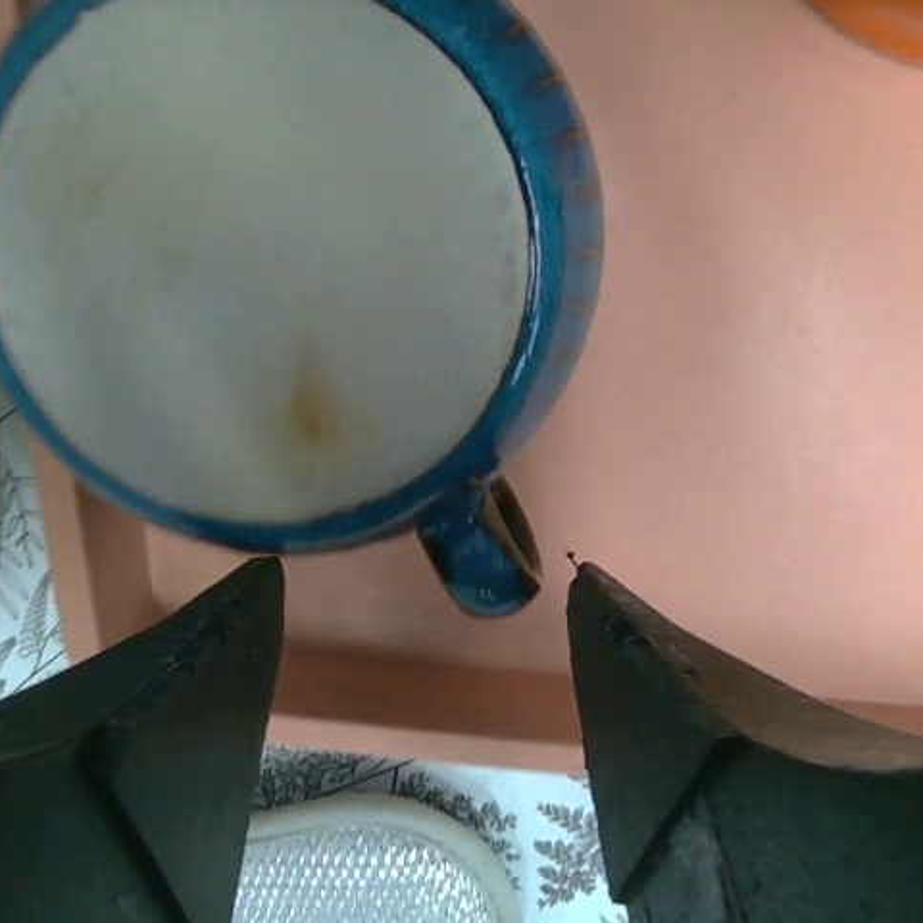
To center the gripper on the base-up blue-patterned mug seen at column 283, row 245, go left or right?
left

